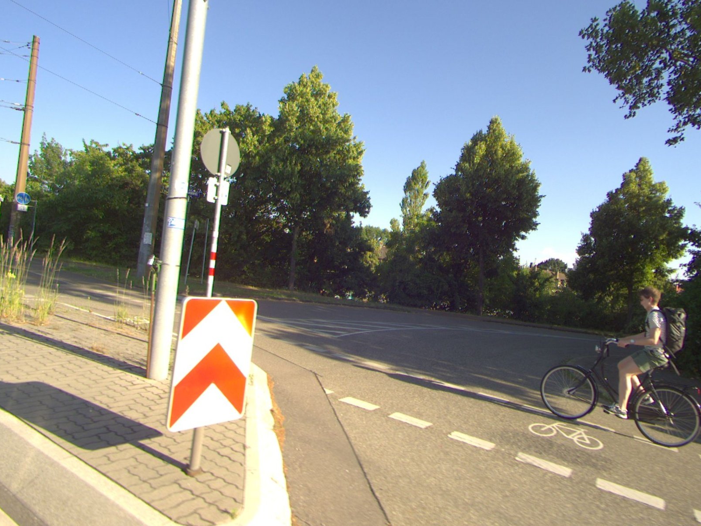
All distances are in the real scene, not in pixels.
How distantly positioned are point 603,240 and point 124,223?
1185 inches

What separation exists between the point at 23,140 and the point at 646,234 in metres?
37.8

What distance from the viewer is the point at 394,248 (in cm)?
3350

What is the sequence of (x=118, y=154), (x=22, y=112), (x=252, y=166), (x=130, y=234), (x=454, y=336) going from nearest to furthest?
1. (x=454, y=336)
2. (x=252, y=166)
3. (x=130, y=234)
4. (x=22, y=112)
5. (x=118, y=154)

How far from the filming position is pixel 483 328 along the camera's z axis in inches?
756

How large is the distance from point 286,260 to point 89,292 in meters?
15.8

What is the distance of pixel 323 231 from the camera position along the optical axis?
92.1 feet

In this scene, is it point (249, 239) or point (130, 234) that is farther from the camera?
point (249, 239)

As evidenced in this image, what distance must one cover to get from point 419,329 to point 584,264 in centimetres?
2223

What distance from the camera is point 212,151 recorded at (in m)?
5.61

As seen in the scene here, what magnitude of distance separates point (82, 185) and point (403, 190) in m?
25.1

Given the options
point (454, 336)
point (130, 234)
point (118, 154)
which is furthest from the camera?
point (118, 154)

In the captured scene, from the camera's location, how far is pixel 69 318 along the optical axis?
25.0 feet

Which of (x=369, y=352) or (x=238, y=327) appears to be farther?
(x=238, y=327)

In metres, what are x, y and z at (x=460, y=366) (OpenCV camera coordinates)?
(2.34, 2.11, 9.01)

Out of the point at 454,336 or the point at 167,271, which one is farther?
the point at 454,336

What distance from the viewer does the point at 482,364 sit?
9.68m

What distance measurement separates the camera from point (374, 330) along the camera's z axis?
1300 cm

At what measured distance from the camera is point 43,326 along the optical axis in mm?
6486

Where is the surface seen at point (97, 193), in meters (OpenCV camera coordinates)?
(-12.42, -3.25, 22.31)

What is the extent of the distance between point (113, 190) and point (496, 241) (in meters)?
22.8

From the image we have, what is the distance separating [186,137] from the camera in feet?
14.9

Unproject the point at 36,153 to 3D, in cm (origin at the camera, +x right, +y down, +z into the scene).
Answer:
(-1925, -644, 2813)
